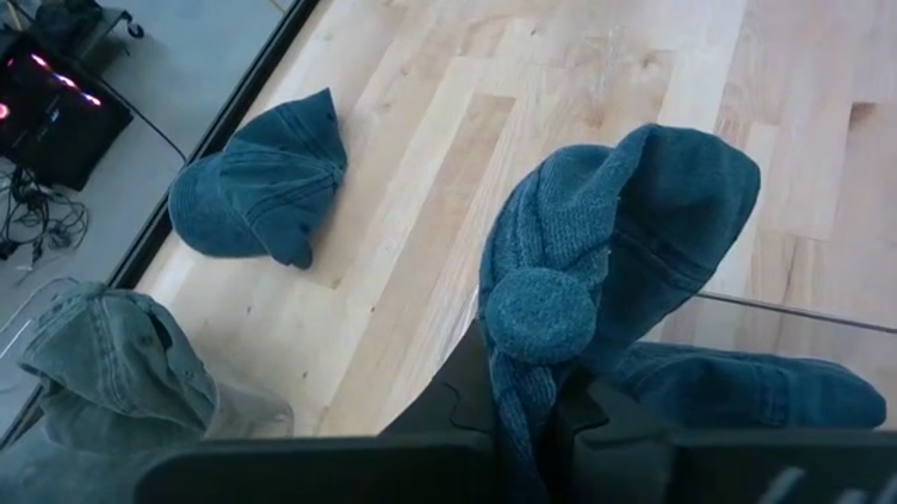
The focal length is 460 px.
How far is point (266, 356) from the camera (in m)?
0.430
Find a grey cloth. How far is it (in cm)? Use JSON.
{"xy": [126, 399], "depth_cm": 31.0}
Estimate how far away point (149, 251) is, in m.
0.523
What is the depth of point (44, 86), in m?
1.963
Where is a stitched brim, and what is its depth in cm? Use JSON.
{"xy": [210, 226], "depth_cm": 47.2}
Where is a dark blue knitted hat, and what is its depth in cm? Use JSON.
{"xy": [649, 200], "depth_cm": 12.5}
